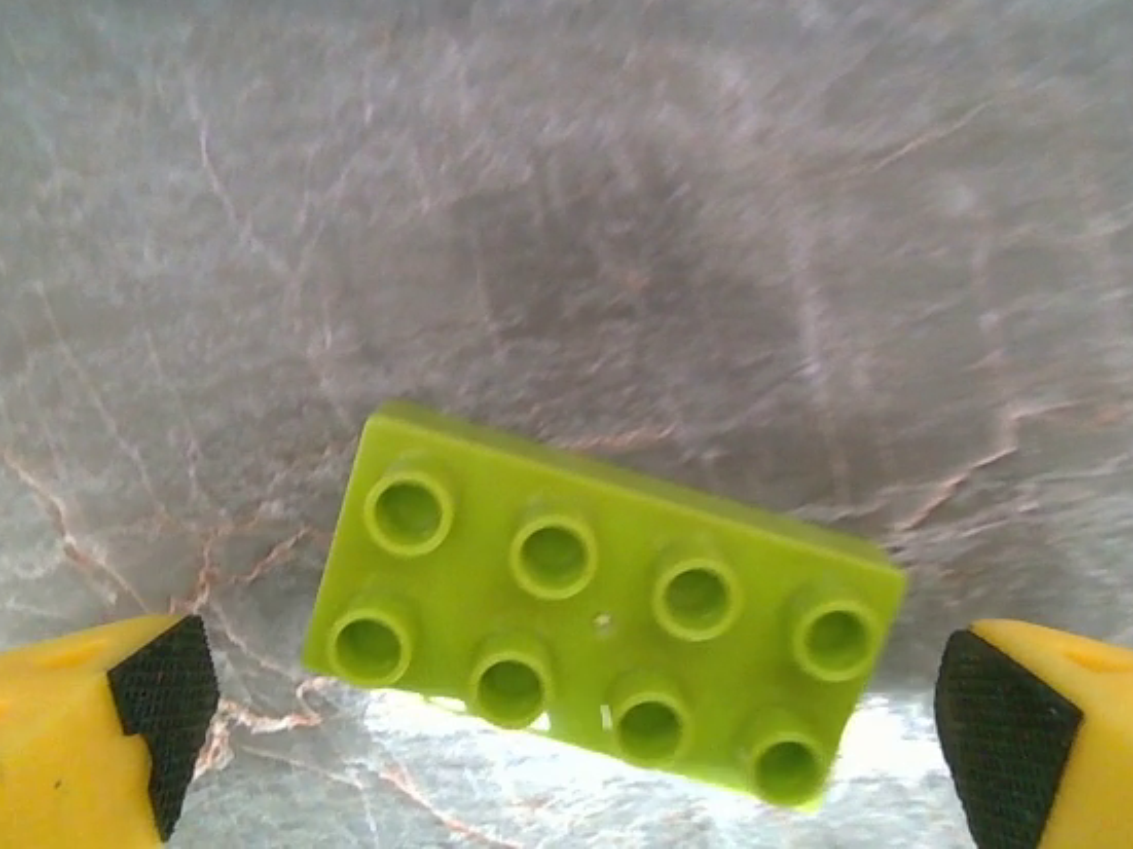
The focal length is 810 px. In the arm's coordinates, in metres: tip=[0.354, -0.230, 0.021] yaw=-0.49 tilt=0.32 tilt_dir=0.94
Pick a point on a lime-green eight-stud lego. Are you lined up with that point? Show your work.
Lime-green eight-stud lego: at (597, 613)
Going straight down, the gripper lands at: (576, 656)
Error right in the picture ≈ 0.002 m
Error up in the picture ≈ 0.008 m
Picture right, in the arm's axes = (cos(yaw), sin(yaw)) = (cos(-0.49), sin(-0.49)) = (0.882, -0.471)
Picture up, in the arm's axes = (-sin(yaw), cos(yaw)) = (0.471, 0.882)
Move = error right × picture right + error up × picture up = 0.002 × (0.882, -0.471) + 0.008 × (0.471, 0.882) = (0.006, 0.006) m
Target = tip + move = (0.354, -0.230) + (0.006, 0.006) = (0.360, -0.224) m
Length of the move = √(0.006² + 0.006²) = 0.008 m
Lined up (within 0.02 m)? 0.008 < 0.02, so yes
